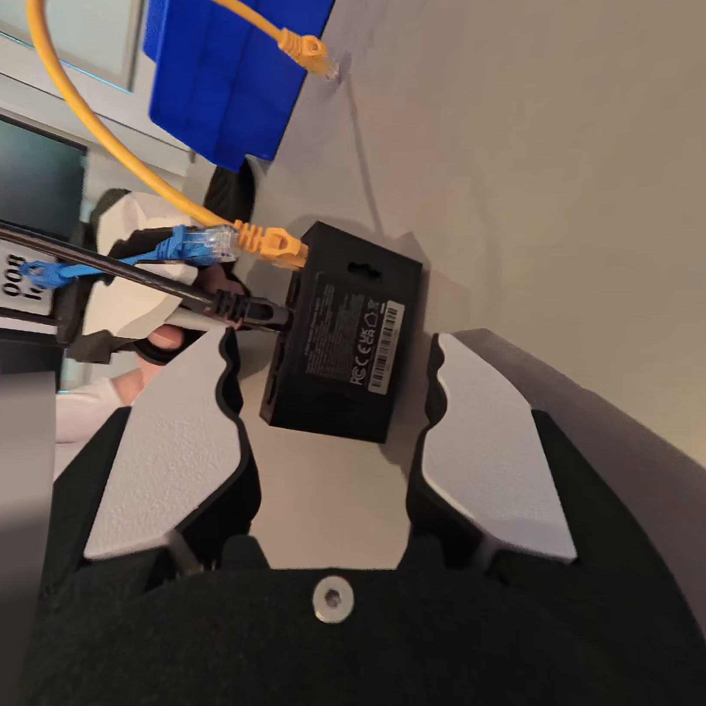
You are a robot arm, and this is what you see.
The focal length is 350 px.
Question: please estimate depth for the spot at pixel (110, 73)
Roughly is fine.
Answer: 208cm

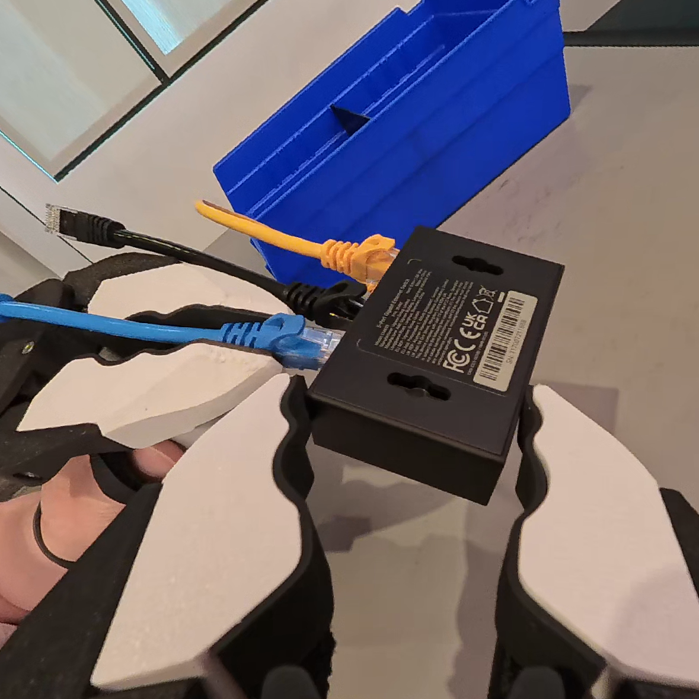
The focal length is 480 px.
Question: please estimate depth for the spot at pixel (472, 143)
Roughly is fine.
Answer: 40cm

